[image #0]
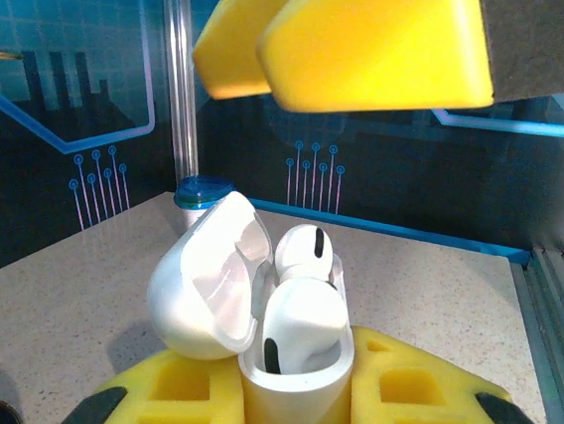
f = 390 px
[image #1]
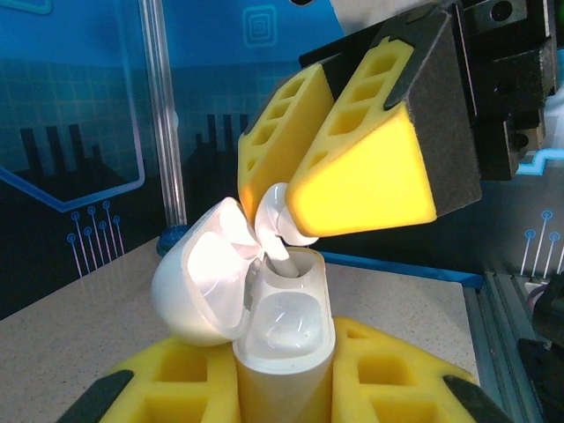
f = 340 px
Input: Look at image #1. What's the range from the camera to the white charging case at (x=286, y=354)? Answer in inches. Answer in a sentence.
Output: It's 2.5 inches away.
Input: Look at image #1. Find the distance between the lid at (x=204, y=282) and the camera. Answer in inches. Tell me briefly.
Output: Maybe 2.7 inches.
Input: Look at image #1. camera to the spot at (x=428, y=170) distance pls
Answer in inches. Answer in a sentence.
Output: I'd estimate 3.5 inches.
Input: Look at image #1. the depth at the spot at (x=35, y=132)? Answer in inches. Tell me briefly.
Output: Estimated at 22.9 inches.
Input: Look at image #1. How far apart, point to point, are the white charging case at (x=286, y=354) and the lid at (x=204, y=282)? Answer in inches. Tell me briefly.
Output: Just about 0.8 inches.
